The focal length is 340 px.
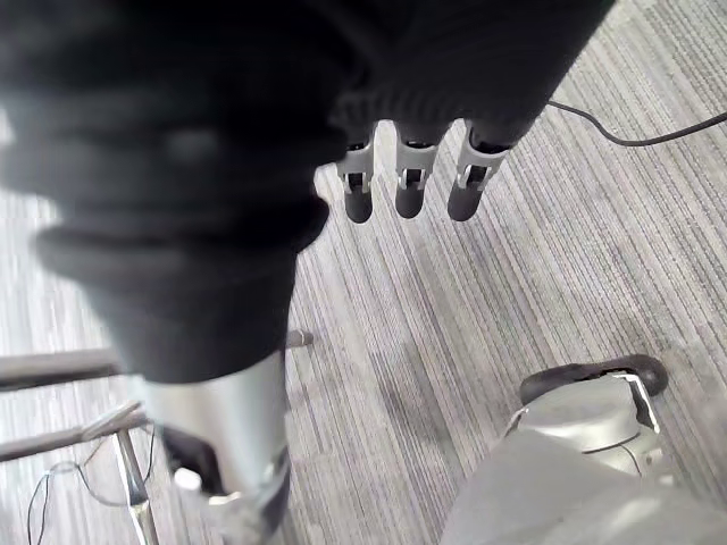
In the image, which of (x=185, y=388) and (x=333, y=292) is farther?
(x=333, y=292)

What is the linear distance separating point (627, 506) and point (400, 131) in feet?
0.71

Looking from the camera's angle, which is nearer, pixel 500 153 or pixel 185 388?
pixel 185 388

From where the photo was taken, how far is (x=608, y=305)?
1.651 ft

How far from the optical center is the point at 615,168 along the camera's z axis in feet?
1.66

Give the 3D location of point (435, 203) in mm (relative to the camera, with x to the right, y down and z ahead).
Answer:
(152, -151, 636)

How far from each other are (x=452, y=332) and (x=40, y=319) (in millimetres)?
1379

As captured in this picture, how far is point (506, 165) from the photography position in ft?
1.90

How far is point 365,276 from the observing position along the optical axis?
696mm

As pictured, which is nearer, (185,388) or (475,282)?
(185,388)

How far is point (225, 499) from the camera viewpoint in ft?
0.26

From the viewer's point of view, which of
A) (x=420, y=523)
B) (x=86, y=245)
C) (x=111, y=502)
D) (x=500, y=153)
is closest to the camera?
(x=86, y=245)

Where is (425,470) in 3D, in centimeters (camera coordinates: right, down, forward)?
(12.9, 33.4, 61.6)

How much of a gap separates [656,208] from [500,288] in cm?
23.4

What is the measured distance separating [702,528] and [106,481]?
1.38 meters

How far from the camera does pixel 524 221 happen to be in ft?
1.84

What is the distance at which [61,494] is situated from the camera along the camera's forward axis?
117.0 centimetres

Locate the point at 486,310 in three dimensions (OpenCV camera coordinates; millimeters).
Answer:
(226, 43, 583)

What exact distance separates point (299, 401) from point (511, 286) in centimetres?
49.2

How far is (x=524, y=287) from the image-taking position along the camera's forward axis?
557 millimetres

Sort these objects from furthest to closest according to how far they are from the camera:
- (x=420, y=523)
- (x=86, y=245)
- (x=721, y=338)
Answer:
(x=420, y=523) > (x=721, y=338) > (x=86, y=245)

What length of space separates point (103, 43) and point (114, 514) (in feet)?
4.59

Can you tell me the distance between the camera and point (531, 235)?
0.56 metres
